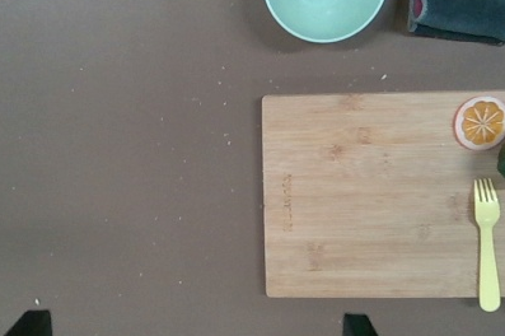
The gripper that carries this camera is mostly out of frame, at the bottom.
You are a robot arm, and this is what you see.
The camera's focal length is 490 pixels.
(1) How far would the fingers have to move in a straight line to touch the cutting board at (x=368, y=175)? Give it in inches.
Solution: 16.2 inches
